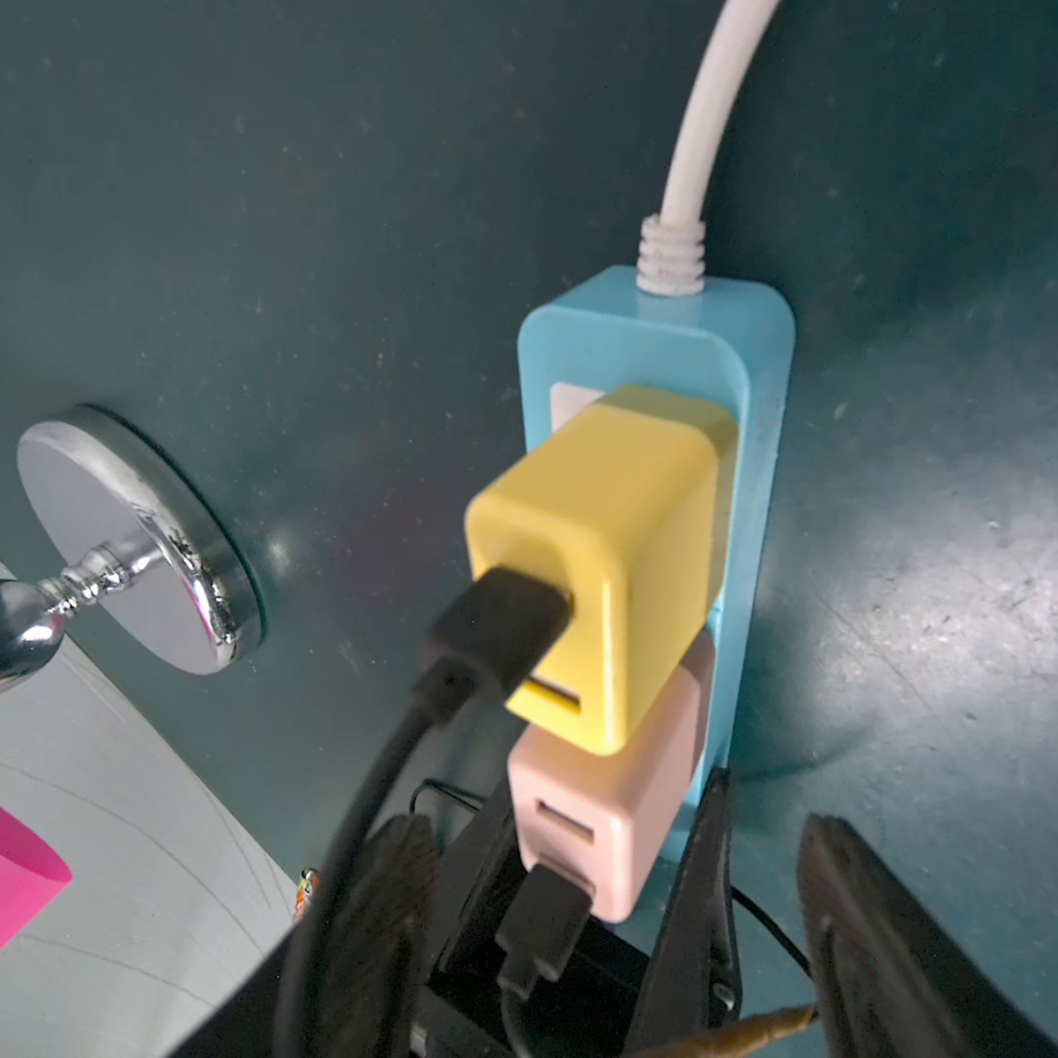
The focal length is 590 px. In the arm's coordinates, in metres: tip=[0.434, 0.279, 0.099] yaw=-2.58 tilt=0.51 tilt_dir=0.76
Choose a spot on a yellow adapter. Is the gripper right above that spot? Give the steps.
Yellow adapter: at (604, 516)
Where the gripper would land: (721, 617)
Gap right in the image ≈ -0.010 m
Gap up in the image ≈ 0.046 m
Image right, in the arm's axes = (cos(yaw), sin(yaw)) = (cos(-2.58), sin(-2.58)) = (-0.846, -0.533)
Image up, in the arm's axes = (-sin(yaw), cos(yaw)) = (0.533, -0.846)
Move = gap right × image right + gap up × image up = -0.010 × (-0.846, -0.533) + 0.046 × (0.533, -0.846) = (0.033, -0.034) m
Goal = tip + move = (0.434, 0.279) + (0.033, -0.034) = (0.467, 0.245) m
Length of the move = √(0.033² + (-0.034)²) = 0.047 m
Lined up (within 0.02 m)? 0.047 ≥ 0.02, so no
